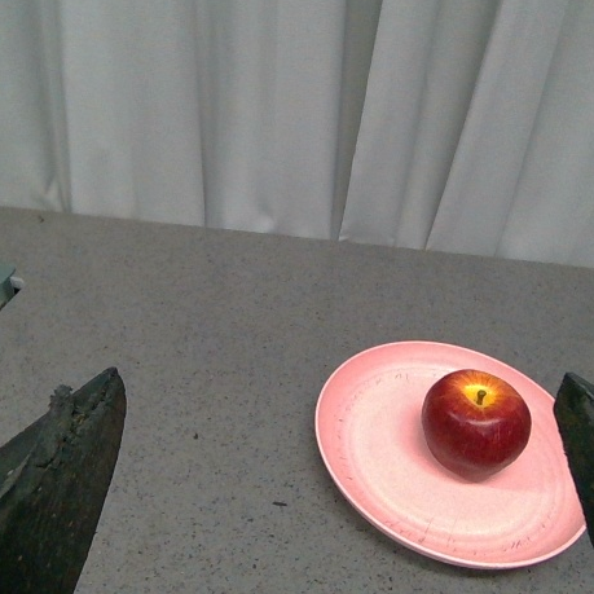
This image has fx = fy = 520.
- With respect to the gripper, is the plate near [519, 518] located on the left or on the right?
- Right.
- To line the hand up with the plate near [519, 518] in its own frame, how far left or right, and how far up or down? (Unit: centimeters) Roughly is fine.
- Right by 17 cm, down by 28 cm.
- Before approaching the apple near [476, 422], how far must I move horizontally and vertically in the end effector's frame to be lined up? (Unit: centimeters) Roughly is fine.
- Right by 13 cm, down by 21 cm.
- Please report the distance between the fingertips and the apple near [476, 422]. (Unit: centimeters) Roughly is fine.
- Roughly 32 cm.
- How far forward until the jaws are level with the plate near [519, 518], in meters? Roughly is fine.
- Roughly 0.17 m.
